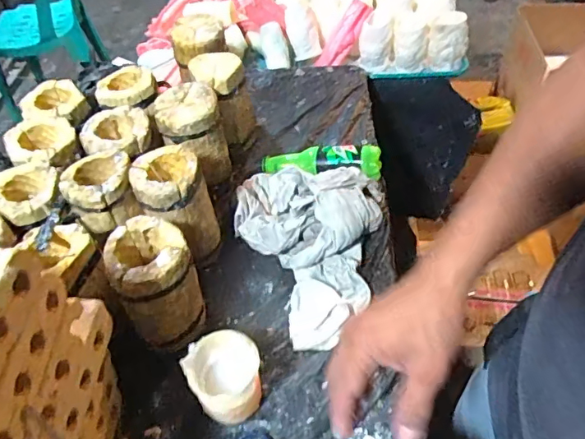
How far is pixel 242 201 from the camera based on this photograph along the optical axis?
71.5cm

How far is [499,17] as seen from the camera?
99.58 inches

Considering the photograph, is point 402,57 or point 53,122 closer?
point 53,122

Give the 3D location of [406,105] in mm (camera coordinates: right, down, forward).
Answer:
(231, -231, 1017)

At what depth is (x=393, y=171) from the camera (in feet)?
3.564

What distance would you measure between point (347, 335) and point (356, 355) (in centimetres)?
1.9

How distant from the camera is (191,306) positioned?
22.71 inches

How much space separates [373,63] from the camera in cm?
99.8

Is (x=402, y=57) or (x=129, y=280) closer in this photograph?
(x=129, y=280)

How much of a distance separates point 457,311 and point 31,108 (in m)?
0.637

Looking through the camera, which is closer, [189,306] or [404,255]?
[189,306]

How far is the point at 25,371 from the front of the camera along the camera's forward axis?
35.6cm

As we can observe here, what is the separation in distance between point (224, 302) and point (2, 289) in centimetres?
34.9

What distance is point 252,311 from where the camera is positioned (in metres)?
0.648

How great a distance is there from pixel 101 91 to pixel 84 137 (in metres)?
0.094

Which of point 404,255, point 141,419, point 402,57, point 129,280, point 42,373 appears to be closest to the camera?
point 42,373

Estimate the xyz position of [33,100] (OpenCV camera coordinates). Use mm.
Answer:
(-379, -173, 715)

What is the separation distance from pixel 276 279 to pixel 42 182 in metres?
0.330

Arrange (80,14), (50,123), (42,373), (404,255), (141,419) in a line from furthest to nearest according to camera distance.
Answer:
(80,14) → (404,255) → (50,123) → (141,419) → (42,373)

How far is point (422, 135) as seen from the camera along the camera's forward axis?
1043mm

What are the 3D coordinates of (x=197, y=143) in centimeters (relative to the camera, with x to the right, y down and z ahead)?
(-13.4, -10.7, 69.6)

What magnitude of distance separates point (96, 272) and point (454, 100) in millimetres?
765

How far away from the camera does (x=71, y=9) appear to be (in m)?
1.825
